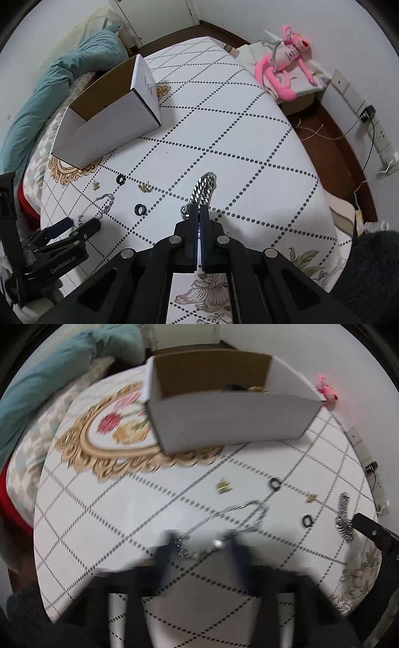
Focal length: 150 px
Between the open white cardboard box at (229, 424) and the point at (247, 366), the object deeper in the scene is the point at (247, 366).
The distance from the camera to the point at (283, 383) is 13.9 cm.
The point at (162, 573) and the point at (297, 384) differ in depth, and the closer of them is the point at (162, 573).
The depth of the point at (285, 573) is 6.8 cm.
The range from the camera to the point at (92, 552) is 12.3 cm.
The distance of the open white cardboard box at (229, 424) from the point at (283, 383) is about 11.1 cm.
